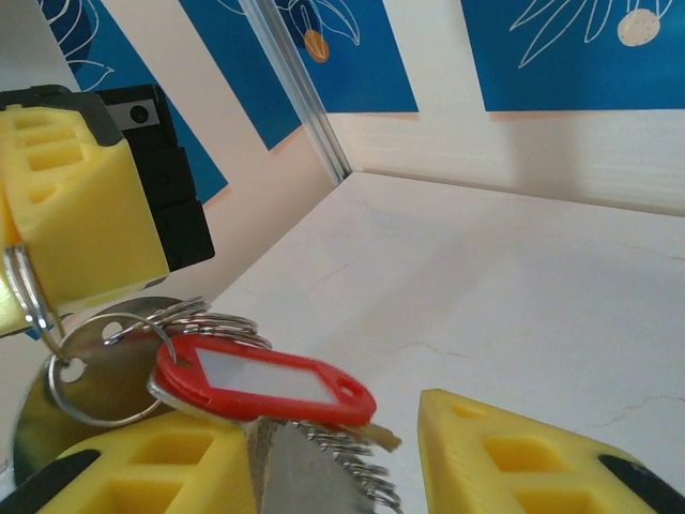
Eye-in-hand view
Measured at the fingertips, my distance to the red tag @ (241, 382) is 28 mm.
